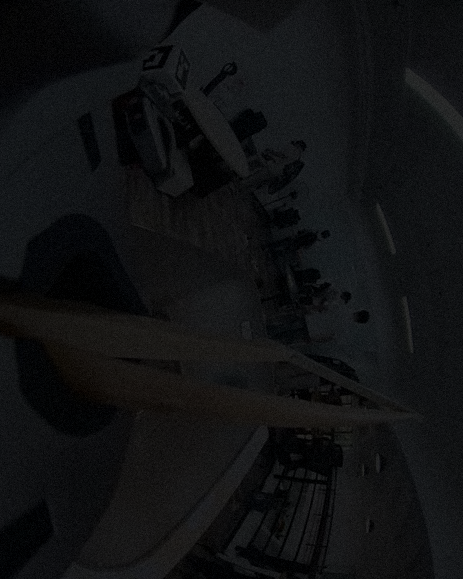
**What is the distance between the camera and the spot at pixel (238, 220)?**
12.4 feet

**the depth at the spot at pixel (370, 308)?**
15.6 feet

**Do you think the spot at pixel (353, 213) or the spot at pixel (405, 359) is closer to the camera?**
the spot at pixel (405, 359)

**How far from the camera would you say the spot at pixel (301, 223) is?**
20.3 feet

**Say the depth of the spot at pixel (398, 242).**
14.6 feet

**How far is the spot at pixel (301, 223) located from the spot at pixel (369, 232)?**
7.6 feet

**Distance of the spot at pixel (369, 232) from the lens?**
16.5 feet

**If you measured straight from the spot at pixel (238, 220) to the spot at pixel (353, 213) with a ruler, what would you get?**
14.5 feet

